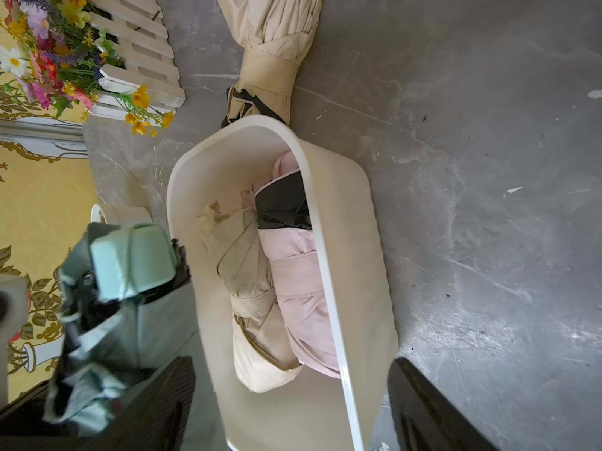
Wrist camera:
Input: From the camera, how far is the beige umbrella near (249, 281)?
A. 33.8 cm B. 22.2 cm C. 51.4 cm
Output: B
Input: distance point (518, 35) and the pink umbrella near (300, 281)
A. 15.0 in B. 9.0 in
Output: B
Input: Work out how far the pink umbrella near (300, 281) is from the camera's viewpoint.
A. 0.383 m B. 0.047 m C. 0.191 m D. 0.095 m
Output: C
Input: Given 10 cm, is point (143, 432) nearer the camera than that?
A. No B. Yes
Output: B
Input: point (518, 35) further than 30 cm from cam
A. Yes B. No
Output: B
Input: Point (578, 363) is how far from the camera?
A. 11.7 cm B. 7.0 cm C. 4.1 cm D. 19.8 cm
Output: D
